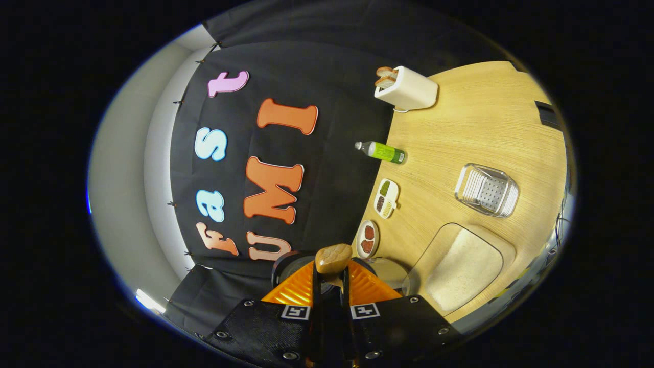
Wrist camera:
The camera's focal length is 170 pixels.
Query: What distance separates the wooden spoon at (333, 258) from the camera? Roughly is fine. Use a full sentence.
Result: The distance from the camera to the wooden spoon at (333, 258) is 11 cm.
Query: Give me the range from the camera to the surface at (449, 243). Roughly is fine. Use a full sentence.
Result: In camera coordinates, the surface at (449, 243) has a depth of 30 cm.
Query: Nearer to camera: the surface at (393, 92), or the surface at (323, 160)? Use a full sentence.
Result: Of the surface at (393, 92) and the surface at (323, 160), the shallower in depth is the surface at (393, 92).
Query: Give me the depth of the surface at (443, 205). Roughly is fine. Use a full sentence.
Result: Looking through the camera, the surface at (443, 205) is about 37 cm away.
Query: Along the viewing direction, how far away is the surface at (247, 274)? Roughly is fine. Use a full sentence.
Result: The distance between the lens and the surface at (247, 274) is 104 cm.
